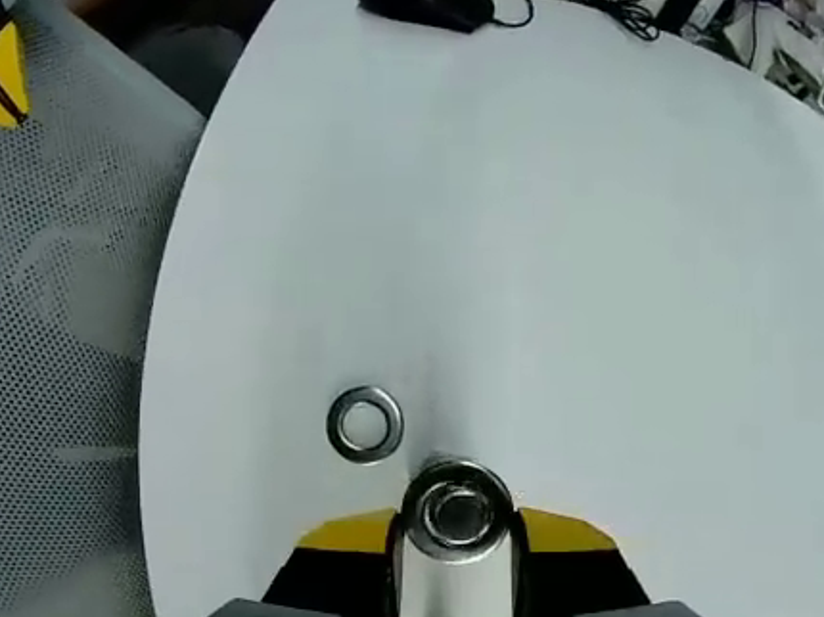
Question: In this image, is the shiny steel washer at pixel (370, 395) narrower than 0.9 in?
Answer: no

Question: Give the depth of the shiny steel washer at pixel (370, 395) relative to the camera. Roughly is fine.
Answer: 0.19 m

